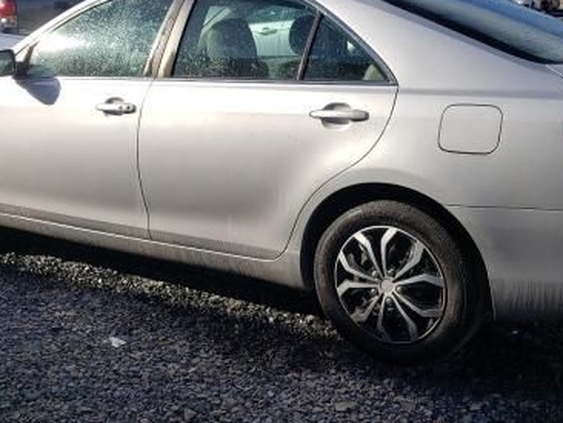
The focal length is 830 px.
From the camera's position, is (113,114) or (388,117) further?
(113,114)

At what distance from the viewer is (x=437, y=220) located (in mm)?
3307

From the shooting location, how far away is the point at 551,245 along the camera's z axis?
3080mm

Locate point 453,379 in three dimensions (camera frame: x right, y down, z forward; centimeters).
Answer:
(71, 69, 342)

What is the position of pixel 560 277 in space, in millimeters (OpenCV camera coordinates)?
(1052, 249, 3111)

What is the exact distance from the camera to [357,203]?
352 cm

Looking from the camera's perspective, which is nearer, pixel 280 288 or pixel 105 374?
pixel 105 374

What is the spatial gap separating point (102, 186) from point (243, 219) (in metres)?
0.86

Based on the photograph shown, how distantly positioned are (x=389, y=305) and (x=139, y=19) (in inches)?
78.2

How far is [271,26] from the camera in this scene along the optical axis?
12.7ft

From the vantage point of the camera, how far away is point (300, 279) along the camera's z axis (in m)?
3.74

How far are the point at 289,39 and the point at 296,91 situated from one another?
308 millimetres

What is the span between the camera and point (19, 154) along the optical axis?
4.54 metres

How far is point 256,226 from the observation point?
377 centimetres

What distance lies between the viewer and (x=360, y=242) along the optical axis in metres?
3.47

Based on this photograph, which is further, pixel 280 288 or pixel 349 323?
pixel 280 288

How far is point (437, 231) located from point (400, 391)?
2.15 feet

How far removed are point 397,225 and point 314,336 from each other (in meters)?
0.81

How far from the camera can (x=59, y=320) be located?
405 cm

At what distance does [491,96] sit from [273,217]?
110cm

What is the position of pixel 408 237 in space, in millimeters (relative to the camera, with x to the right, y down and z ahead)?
(514, 106, 3362)
